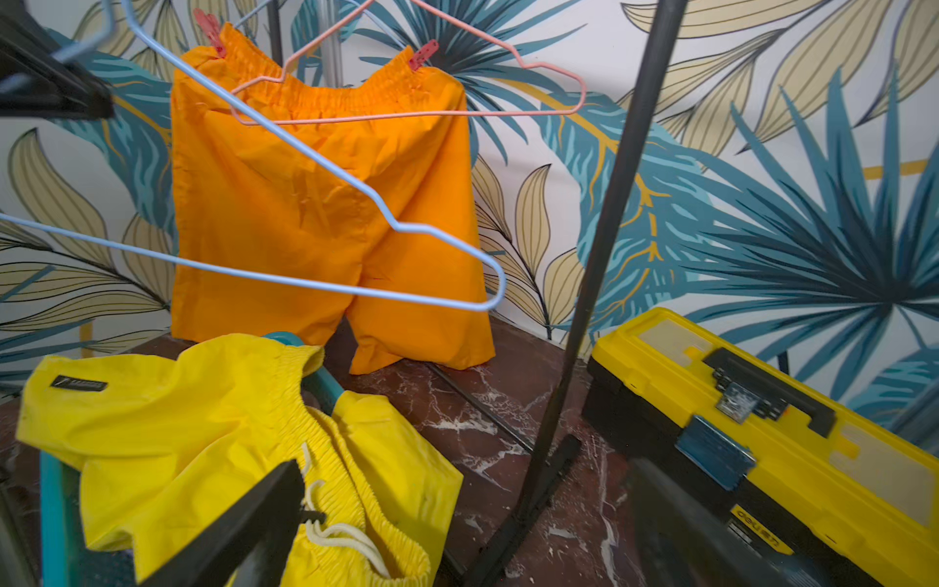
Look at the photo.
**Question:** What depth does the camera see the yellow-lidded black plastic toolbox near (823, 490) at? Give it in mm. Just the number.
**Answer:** 323

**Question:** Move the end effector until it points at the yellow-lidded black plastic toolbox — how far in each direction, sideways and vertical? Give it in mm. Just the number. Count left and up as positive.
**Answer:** -353, -221

